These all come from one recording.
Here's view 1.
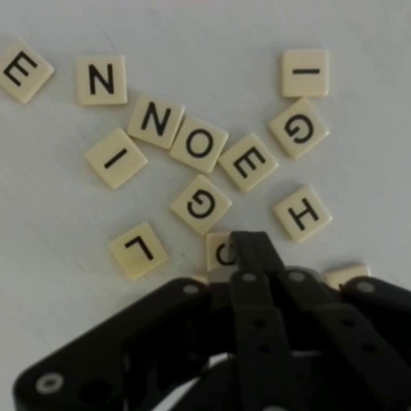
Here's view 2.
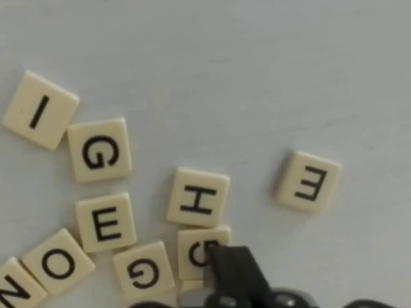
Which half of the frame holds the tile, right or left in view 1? Left.
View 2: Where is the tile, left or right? Left.
